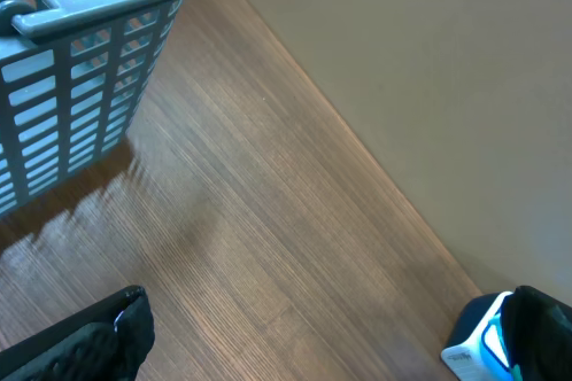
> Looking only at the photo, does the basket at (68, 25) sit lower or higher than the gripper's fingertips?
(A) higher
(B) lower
(A)
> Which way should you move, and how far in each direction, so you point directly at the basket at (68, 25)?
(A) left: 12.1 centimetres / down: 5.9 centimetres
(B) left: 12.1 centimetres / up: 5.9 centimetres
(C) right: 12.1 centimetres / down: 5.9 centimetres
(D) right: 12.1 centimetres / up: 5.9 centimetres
(B)
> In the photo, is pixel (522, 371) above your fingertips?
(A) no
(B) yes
(A)
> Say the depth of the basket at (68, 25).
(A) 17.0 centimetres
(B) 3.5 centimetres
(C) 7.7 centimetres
(A)
